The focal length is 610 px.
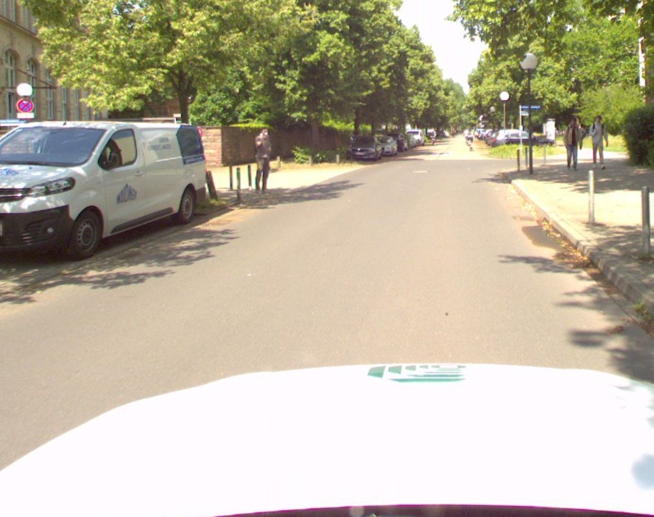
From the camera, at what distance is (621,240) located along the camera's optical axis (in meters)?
7.43

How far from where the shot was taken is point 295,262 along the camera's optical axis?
7.78 meters

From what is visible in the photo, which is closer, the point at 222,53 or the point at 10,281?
the point at 10,281

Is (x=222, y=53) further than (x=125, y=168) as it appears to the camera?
Yes

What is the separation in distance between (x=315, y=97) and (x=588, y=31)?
4600 centimetres

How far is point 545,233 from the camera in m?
9.03

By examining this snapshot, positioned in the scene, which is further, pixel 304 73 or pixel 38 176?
pixel 304 73

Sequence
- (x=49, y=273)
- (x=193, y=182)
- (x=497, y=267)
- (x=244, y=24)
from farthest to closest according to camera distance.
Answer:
(x=244, y=24) → (x=193, y=182) → (x=49, y=273) → (x=497, y=267)

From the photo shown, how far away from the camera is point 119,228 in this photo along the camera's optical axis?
961 cm

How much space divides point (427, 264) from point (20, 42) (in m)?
38.6

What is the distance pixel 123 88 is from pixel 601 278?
28.5 ft

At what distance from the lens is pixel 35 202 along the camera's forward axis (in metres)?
8.20

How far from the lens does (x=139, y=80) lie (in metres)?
11.5

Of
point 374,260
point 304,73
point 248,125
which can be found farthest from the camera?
point 248,125

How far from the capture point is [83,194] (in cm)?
870

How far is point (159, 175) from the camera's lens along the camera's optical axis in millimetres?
10768

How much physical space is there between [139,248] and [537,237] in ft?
19.4

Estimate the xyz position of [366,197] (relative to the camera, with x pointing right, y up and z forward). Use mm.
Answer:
(1006, 1465, 14833)

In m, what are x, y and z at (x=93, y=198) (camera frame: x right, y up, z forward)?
(-3.18, 0.88, 9.00)

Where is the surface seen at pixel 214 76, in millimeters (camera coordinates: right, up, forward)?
(-2615, 4241, 14343)

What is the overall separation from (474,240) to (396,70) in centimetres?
3246

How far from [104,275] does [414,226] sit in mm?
4733

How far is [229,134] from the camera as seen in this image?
3047cm
